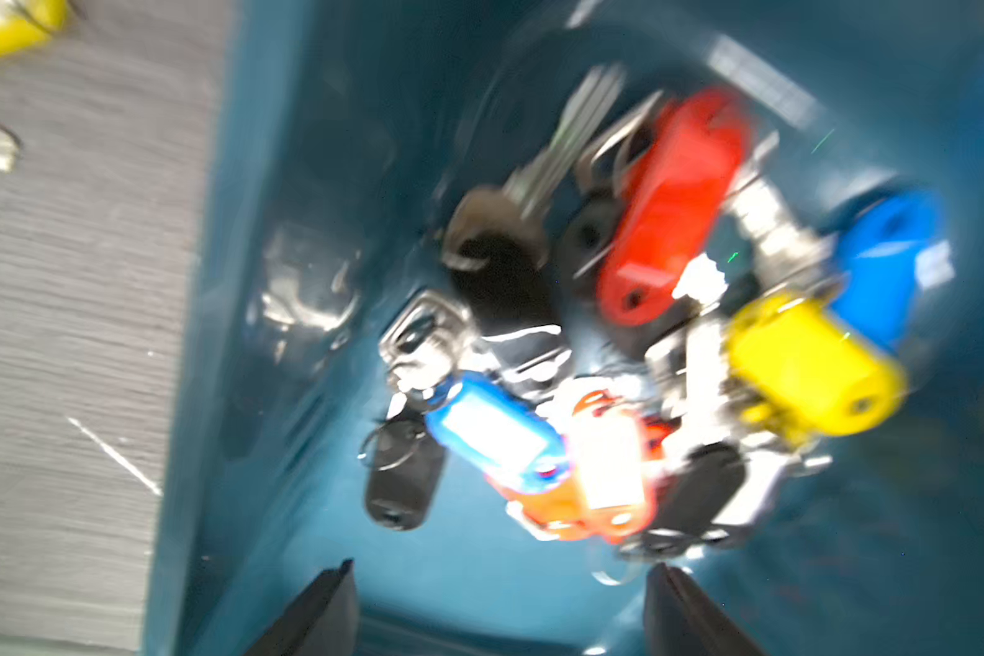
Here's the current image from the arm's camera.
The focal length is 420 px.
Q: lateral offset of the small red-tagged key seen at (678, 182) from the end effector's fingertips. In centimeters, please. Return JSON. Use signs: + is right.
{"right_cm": 3.9}
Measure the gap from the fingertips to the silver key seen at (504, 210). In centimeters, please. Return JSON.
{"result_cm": 8.4}
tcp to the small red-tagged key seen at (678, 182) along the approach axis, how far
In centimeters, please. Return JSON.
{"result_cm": 3.1}
